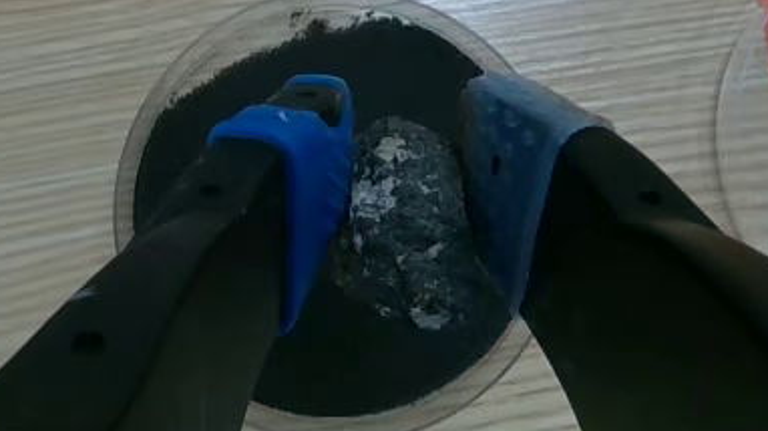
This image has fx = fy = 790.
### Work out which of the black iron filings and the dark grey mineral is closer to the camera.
the dark grey mineral

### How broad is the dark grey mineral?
roughly 2.5 centimetres

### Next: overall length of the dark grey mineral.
roughly 3.8 centimetres

